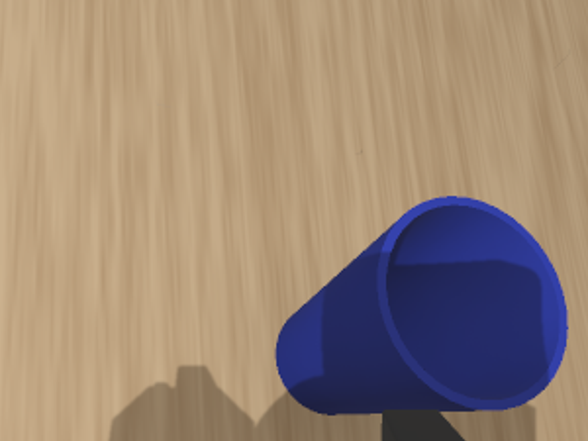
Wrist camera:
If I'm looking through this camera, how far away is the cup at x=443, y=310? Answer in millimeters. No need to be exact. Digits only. 301
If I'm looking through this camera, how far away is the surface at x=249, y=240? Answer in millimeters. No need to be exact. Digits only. 338
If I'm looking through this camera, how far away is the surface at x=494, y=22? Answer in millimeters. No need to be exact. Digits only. 443
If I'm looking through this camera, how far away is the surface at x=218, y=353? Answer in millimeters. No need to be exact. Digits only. 315
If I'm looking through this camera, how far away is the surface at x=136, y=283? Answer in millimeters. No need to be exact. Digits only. 310
